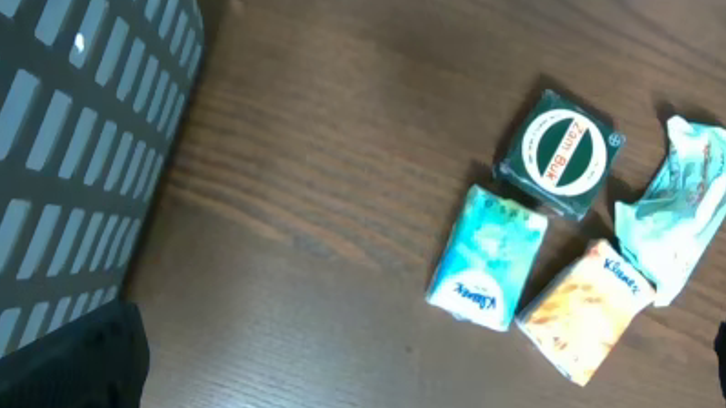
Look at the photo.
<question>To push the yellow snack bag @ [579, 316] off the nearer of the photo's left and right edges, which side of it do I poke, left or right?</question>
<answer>left</answer>
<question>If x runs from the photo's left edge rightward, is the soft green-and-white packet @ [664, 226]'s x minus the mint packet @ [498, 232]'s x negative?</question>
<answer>no</answer>
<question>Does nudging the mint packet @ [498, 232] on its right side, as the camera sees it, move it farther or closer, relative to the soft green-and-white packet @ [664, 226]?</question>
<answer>farther</answer>
